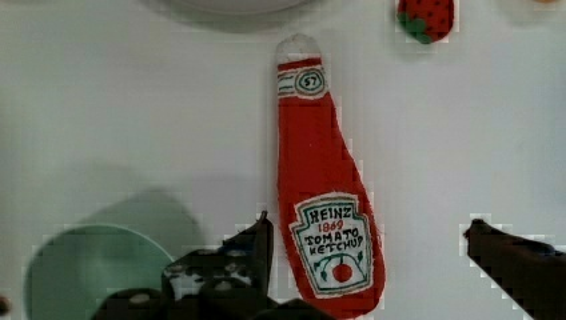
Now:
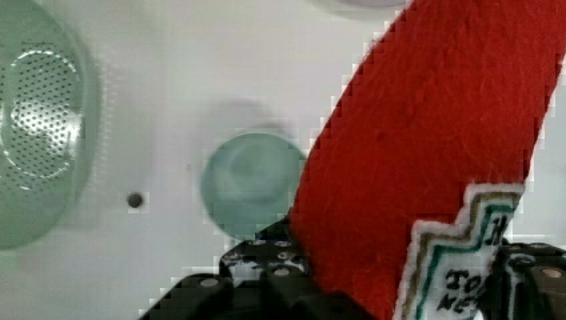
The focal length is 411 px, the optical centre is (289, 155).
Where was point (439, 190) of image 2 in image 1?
moved
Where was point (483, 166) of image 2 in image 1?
moved
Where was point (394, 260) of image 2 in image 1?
moved
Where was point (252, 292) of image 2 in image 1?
on the gripper
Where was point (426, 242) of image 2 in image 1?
moved
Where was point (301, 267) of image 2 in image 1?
on the gripper
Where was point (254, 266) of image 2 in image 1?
on the gripper
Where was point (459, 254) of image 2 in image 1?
moved
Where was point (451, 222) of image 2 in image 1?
moved
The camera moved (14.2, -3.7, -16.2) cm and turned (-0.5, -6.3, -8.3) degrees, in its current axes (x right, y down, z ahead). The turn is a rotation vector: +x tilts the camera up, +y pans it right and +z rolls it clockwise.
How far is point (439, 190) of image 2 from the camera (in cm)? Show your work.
Match in image 1: it moved, so can't triangulate
Depth ≈ 10.5 cm
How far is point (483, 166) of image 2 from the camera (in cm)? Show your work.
Match in image 1: it moved, so can't triangulate
Depth ≈ 10.4 cm
